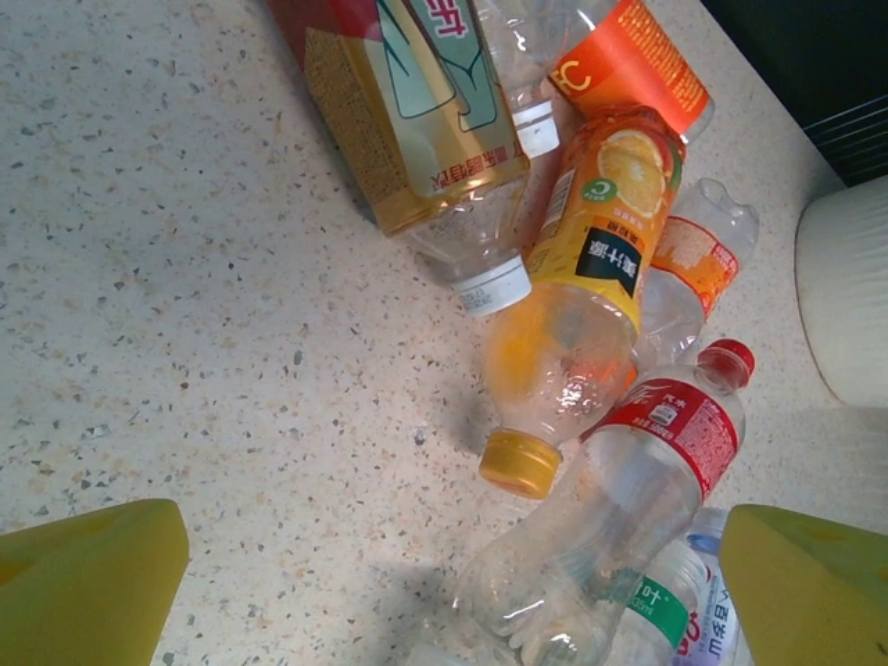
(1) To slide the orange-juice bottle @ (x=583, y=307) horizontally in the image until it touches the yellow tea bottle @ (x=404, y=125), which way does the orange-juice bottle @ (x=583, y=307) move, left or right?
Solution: Left
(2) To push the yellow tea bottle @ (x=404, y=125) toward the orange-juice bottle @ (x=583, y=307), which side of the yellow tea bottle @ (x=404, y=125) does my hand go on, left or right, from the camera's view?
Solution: Left
